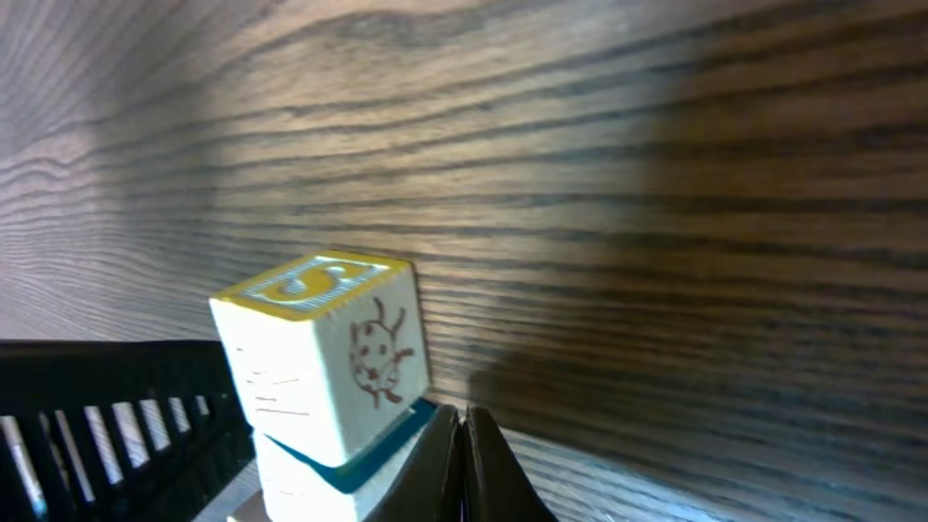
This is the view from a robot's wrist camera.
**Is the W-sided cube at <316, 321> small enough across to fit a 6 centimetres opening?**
yes

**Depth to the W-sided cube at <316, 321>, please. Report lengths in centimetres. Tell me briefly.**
In this image, the depth of the W-sided cube at <316, 321> is roughly 7.9 centimetres.

